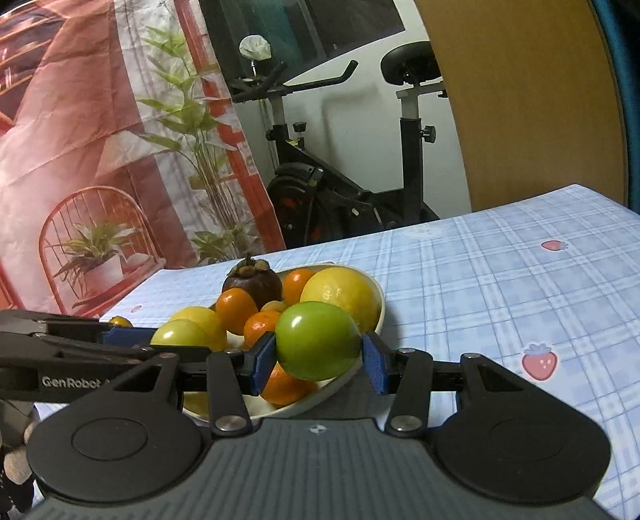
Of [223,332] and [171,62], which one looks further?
[171,62]

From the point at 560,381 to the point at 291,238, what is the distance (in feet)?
4.18

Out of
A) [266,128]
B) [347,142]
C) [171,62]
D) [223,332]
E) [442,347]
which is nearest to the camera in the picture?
[442,347]

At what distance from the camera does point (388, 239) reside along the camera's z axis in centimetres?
38.5

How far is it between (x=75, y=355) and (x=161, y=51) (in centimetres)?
119.3

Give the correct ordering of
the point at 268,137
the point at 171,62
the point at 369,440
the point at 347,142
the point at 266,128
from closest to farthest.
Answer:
the point at 369,440 < the point at 171,62 < the point at 268,137 < the point at 347,142 < the point at 266,128

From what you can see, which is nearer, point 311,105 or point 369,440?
point 369,440

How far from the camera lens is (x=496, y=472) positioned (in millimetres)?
36

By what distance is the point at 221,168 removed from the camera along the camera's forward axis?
3.446 feet

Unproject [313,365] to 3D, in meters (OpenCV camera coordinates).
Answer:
(-0.002, 0.045, 0.128)

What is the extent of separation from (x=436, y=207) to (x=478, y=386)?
1202mm

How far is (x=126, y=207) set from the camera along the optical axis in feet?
2.68

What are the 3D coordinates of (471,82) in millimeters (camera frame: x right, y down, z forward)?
(251, -297, 372)

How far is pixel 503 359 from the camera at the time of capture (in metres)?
0.15

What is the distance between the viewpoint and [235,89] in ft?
3.39

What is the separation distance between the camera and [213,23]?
129.2 centimetres

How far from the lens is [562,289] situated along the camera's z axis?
0.18 meters

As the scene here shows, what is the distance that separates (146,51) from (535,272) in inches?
49.54

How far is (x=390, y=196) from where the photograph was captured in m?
0.98

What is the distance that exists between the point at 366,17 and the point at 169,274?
50.38 inches

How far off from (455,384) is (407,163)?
88.0 centimetres

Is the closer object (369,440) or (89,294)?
(369,440)

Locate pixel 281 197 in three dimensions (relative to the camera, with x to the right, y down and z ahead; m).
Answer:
(-0.161, -0.293, 1.277)
